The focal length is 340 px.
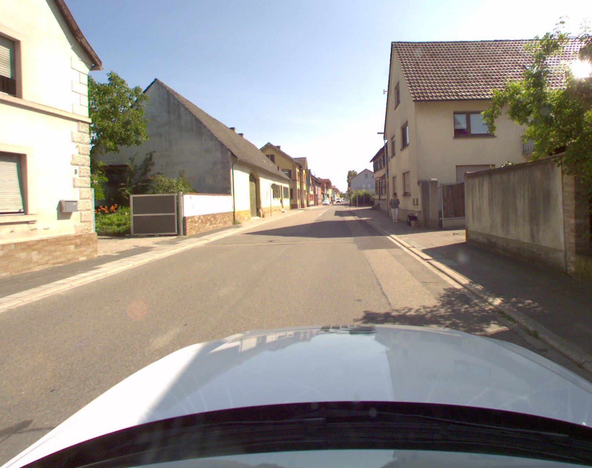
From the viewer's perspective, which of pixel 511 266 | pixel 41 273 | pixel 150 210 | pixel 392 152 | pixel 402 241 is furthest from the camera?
pixel 392 152

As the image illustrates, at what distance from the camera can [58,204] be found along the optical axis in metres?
9.77

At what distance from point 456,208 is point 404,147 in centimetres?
561

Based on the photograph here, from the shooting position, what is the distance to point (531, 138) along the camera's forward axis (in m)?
5.40

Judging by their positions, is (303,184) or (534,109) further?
(303,184)

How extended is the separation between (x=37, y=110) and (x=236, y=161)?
14.8 metres

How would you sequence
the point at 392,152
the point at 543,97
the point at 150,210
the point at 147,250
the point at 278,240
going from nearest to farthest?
1. the point at 543,97
2. the point at 147,250
3. the point at 278,240
4. the point at 150,210
5. the point at 392,152

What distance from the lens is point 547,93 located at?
13.1ft

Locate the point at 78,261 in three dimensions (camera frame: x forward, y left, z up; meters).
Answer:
(10.33, 5.82, -0.66)

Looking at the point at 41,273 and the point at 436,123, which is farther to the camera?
the point at 436,123

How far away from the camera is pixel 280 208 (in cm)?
4099

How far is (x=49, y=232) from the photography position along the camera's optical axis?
9.60 m

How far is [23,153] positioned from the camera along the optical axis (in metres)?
8.83

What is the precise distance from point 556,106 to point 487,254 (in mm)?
3888

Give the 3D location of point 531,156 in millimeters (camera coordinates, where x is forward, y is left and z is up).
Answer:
(5854, -4586, 1468)

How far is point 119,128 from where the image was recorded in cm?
1914

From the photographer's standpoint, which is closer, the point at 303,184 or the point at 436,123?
the point at 436,123

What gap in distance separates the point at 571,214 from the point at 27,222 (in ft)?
37.9

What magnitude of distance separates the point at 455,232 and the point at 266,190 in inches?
935

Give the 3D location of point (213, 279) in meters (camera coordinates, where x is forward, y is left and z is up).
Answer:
(7.16, 1.58, -0.86)

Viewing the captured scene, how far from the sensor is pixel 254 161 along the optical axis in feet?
95.1

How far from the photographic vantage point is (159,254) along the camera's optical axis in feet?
37.1

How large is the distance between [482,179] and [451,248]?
6.56 feet
